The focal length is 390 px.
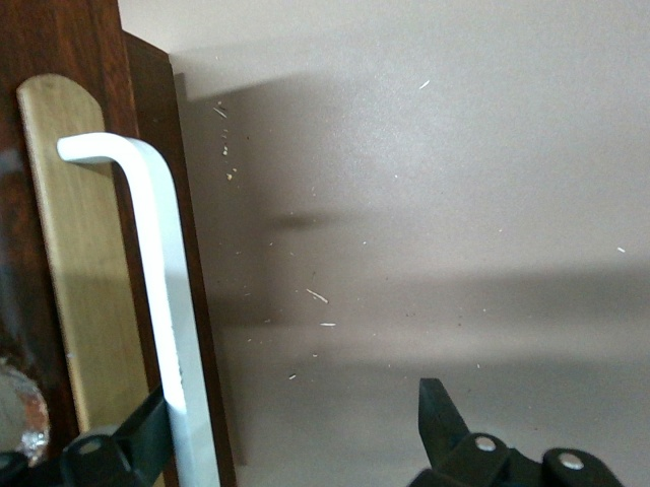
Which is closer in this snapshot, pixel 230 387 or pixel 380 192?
pixel 380 192

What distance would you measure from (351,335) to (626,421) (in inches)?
6.55

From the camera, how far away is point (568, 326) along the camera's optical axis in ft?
0.74

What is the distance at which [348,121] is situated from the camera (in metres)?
0.25

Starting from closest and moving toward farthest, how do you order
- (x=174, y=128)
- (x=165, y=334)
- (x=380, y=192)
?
(x=165, y=334), (x=380, y=192), (x=174, y=128)

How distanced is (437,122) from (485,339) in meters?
0.14

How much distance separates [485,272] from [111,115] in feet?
0.69

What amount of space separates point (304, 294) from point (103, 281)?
0.486 ft

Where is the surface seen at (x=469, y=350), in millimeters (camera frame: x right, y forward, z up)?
(89, 246, -65)

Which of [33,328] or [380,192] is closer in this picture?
[33,328]

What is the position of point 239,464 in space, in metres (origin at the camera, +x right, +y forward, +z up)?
(-0.071, 0.311, -0.172)

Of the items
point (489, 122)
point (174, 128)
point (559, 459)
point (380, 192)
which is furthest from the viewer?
point (174, 128)

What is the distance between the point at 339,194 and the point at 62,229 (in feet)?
0.53

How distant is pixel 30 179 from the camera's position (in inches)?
5.05

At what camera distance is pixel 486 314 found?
24.0cm

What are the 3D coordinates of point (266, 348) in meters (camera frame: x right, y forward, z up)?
(-0.045, 0.290, -0.074)

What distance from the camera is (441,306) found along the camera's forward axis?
248 mm

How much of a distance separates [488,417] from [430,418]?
0.461 feet

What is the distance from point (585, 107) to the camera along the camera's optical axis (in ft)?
0.69

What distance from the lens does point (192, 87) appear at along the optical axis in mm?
277

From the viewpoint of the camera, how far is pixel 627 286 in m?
0.22

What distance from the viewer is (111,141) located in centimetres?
12.4

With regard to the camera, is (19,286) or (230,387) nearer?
(19,286)
